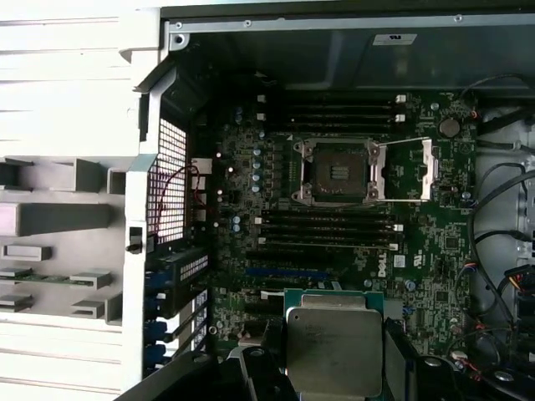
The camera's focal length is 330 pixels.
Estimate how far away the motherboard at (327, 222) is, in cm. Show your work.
True size: about 28.8 cm
Edge pixels: (203, 223), (465, 222)
Apparent size = sqrt((465 - 203)^2 + (223 - 222)^2) = 262 px
Distance from the camera = focal length * true size / apparent size = 330 * 28.8 / 262 = 36.3 cm
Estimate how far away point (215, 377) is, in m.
0.105
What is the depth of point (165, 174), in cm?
30.4
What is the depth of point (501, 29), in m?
0.232
